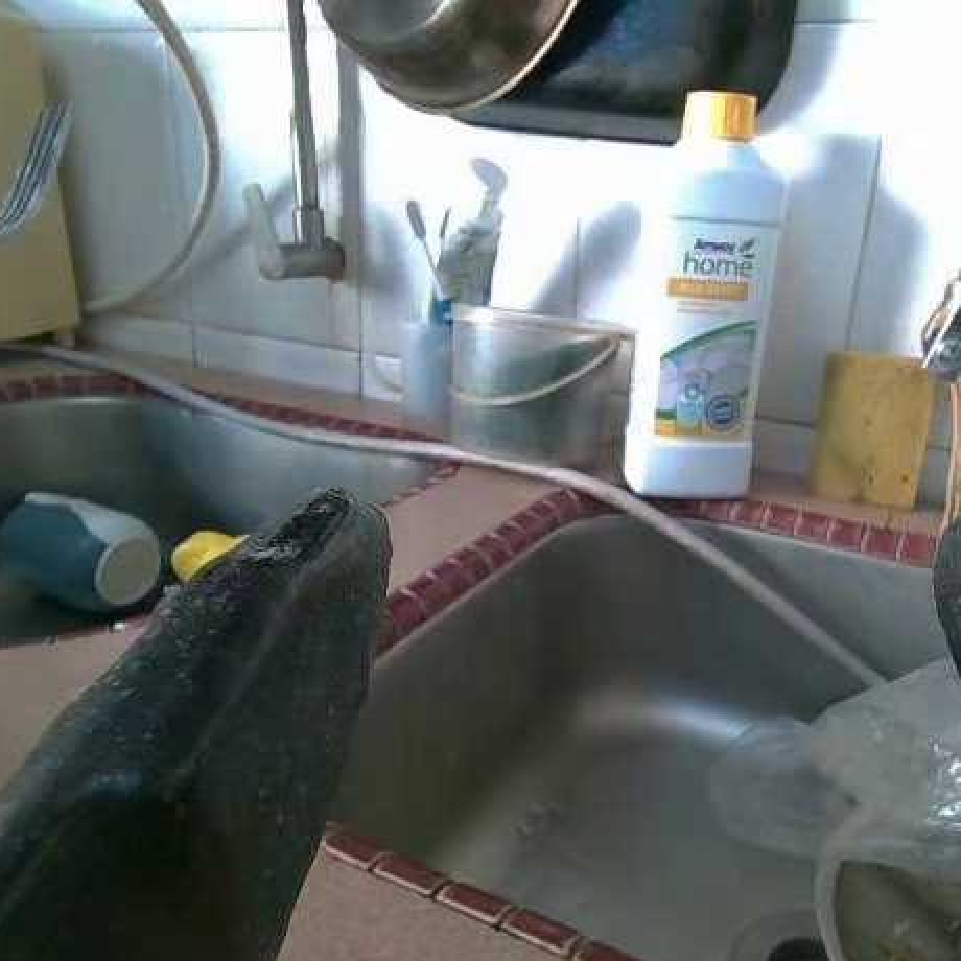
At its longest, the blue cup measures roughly 118 mm.
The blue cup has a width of 75 mm.
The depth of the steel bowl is 517 mm.
